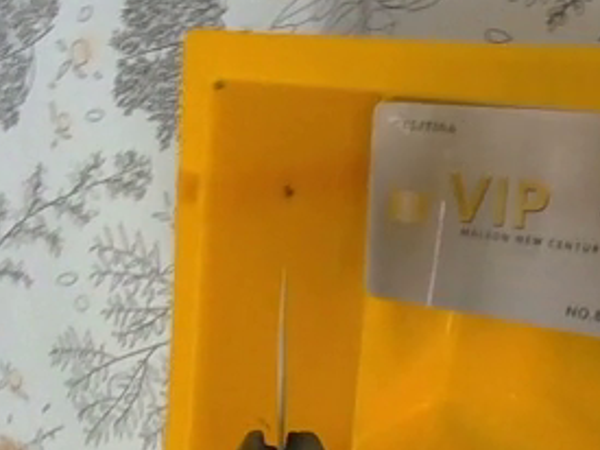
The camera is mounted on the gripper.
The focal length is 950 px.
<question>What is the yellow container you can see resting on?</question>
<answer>A pale surface with a plant print</answer>
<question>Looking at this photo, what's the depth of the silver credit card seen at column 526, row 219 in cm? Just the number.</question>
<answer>24</answer>
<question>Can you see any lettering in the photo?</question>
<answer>Yes, there is lettering in view.</answer>
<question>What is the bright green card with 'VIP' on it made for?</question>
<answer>The card marked 'VIP' is silver-grey, not bright green, and its exact use isn't clear.</answer>
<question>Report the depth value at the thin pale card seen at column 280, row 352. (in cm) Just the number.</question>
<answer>25</answer>
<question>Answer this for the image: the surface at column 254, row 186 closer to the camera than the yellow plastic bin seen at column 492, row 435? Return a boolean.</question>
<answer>True</answer>
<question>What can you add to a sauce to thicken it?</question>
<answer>Cornstarch mixed with cold water</answer>
